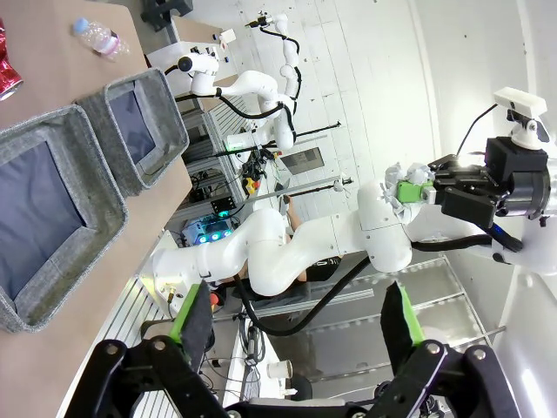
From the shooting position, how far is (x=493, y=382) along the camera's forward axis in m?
0.070

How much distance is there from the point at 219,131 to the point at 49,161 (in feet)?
4.856

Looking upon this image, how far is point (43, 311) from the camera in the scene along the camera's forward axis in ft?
1.070

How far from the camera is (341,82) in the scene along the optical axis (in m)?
3.081

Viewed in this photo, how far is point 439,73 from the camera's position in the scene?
2670 mm

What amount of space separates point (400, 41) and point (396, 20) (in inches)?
9.08

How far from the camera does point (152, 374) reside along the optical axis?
0.308 ft

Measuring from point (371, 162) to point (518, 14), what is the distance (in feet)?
7.730

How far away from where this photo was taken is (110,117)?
18.85 inches

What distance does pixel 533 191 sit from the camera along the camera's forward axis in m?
0.261

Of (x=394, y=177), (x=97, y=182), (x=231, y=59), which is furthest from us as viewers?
(x=231, y=59)

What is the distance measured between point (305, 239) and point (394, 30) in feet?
9.717

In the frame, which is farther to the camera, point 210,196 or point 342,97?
point 342,97

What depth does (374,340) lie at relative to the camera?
10.140 feet

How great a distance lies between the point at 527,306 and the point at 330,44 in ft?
10.046

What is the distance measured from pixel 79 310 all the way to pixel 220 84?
1.972 m

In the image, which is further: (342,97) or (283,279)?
(342,97)

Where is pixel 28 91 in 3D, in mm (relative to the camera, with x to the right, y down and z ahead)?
(-416, -201, 369)

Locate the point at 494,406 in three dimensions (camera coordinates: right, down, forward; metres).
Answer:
(0.060, 0.054, 0.062)

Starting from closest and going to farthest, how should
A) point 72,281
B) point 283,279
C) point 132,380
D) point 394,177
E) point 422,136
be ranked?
point 132,380 < point 394,177 < point 72,281 < point 283,279 < point 422,136

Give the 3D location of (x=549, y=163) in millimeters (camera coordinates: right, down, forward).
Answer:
(302, -57, 261)

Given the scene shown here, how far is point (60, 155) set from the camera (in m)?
0.431

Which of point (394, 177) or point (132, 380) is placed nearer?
point (132, 380)
